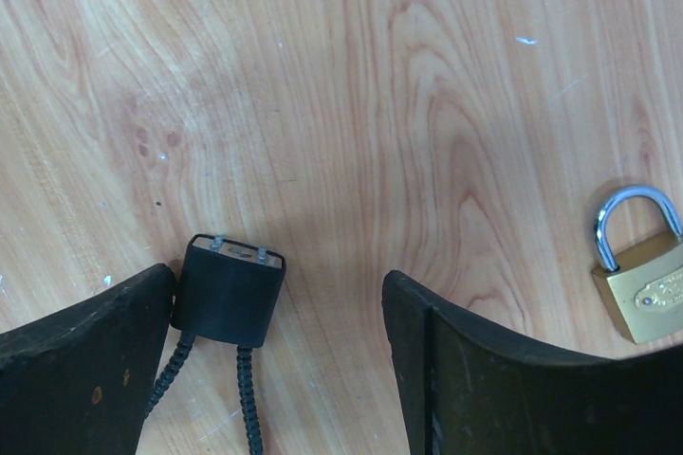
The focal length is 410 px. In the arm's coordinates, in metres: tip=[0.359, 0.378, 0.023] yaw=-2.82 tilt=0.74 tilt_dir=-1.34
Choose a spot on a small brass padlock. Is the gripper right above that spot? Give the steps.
Small brass padlock: at (647, 282)
Spot straight below the gripper: (276, 274)
Offset right in the picture ≈ 0.135 m
Offset up in the picture ≈ -0.003 m
Picture right, in the arm's axes = (cos(yaw), sin(yaw)) = (cos(-2.82), sin(-2.82)) = (-0.949, -0.316)
Picture up, in the arm's axes = (-sin(yaw), cos(yaw)) = (0.316, -0.949)
Move = offset right × picture right + offset up × picture up = 0.135 × (-0.949, -0.316) + (-0.003) × (0.316, -0.949) = (-0.129, -0.040) m
Goal = tip + move = (0.359, 0.378) + (-0.129, -0.040) = (0.230, 0.338) m
Length of the move = √((-0.129)² + (-0.040)²) = 0.135 m
Lined up (within 0.02 m)? 0.135 ≥ 0.02, so no
